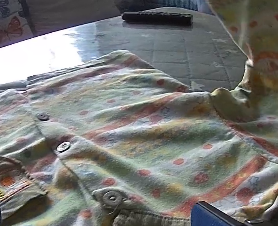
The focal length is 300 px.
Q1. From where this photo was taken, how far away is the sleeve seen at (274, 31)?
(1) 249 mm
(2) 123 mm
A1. 1

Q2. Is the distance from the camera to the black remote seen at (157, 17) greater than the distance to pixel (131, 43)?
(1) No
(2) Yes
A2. 2

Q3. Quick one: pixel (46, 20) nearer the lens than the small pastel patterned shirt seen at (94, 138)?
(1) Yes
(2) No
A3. 2

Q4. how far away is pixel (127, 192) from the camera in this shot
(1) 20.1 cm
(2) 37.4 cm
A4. 1

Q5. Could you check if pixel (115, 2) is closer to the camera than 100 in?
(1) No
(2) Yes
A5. 2

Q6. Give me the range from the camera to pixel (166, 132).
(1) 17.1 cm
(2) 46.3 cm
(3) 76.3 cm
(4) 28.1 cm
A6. 4

